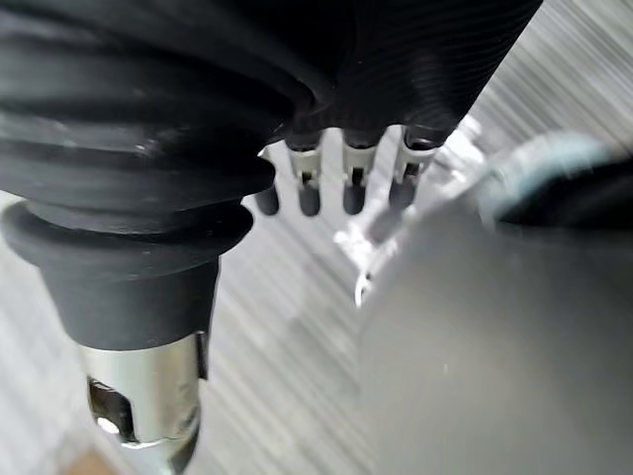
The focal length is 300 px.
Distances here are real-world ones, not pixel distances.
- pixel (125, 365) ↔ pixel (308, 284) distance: 54cm
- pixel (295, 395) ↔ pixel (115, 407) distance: 63cm
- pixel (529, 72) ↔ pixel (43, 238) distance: 68cm
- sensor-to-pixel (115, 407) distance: 7cm
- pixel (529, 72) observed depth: 49cm
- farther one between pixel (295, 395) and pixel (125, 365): pixel (295, 395)
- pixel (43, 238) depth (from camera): 5cm
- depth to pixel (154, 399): 7cm
